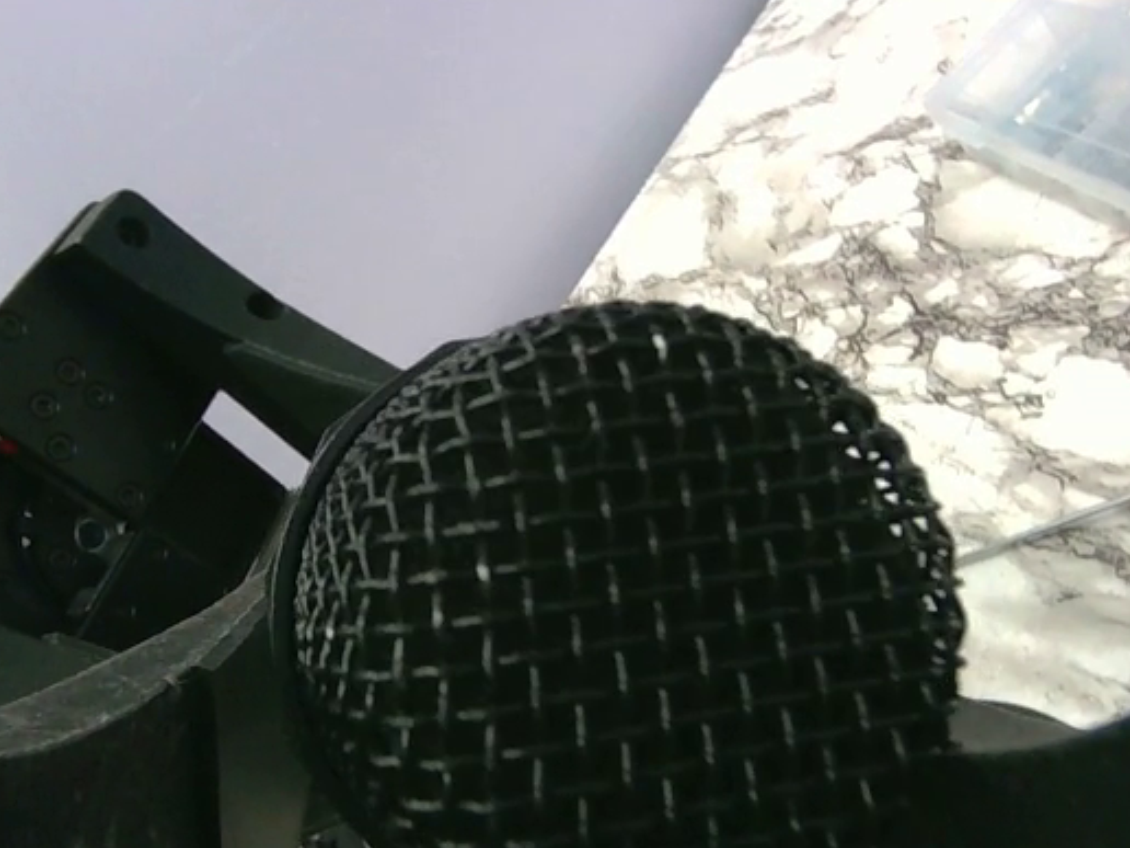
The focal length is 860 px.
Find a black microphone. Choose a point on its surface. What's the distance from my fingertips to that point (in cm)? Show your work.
Where the fingertips would meet: pixel (498, 559), depth: about 14.9 cm
Black microphone: pixel (620, 632), depth: about 7.4 cm
Forward = object depth - fingertip depth = 7.4 - 14.9 = -7.5 cm
Right of the fingertips: about 1.3 cm
Down from the fingertips: about -0.4 cm
Total distance = sqrt(forward^2 + right^2 + down^2) = sqrt((-7.5)^2 + 1.3^2 + (-0.4)^2) = 7.6 cm
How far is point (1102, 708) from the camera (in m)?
0.272
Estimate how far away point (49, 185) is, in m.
0.587
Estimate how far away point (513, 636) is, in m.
0.075
